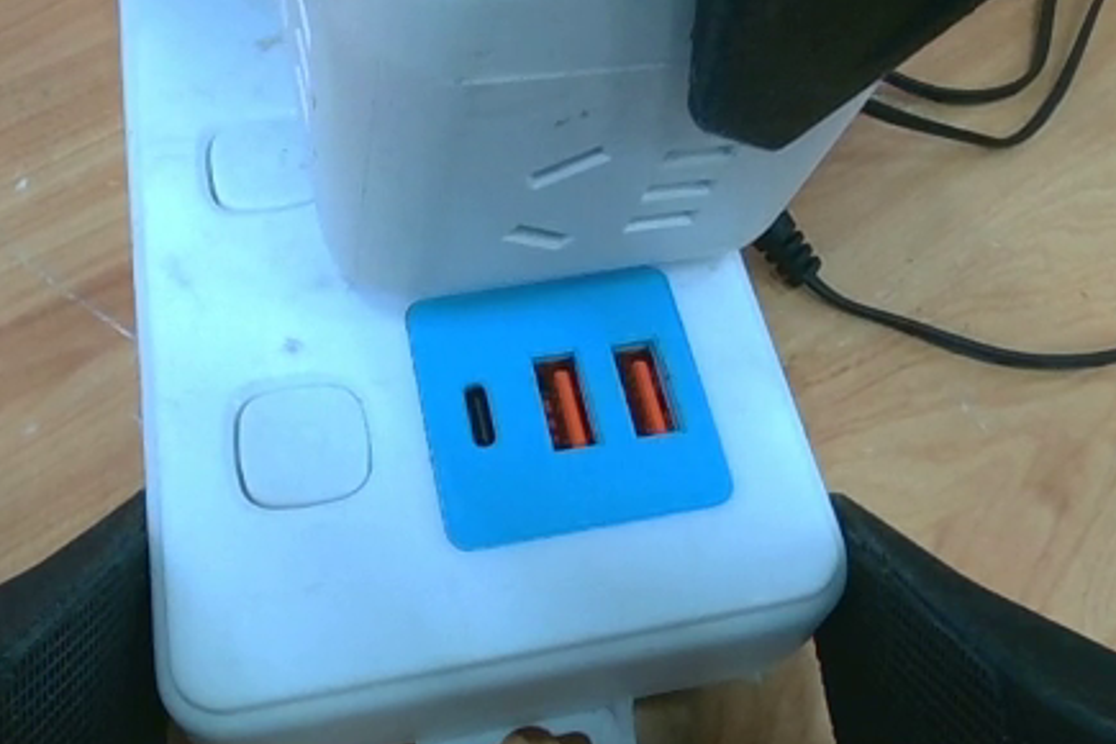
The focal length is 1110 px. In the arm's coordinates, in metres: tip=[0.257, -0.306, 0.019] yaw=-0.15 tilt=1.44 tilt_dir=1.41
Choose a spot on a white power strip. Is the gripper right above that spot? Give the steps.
White power strip: at (363, 634)
Where the gripper would land: (517, 516)
Gap right in the picture ≈ -0.017 m
Gap up in the picture ≈ -0.025 m
Picture right, in the arm's axes = (cos(yaw), sin(yaw)) = (cos(-0.15), sin(-0.15)) = (0.989, -0.149)
Picture up, in the arm's axes = (-sin(yaw), cos(yaw)) = (0.149, 0.989)
Move = gap right × picture right + gap up × picture up = -0.017 × (0.989, -0.149) + (-0.025) × (0.149, 0.989) = (-0.021, -0.022) m
Target = tip + move = (0.257, -0.306) + (-0.021, -0.022) = (0.236, -0.328) m
Distance to move = √((-0.021)² + (-0.022)²) = 0.030 m
Lined up (within 0.02 m)? 0.030 ≥ 0.02, so no
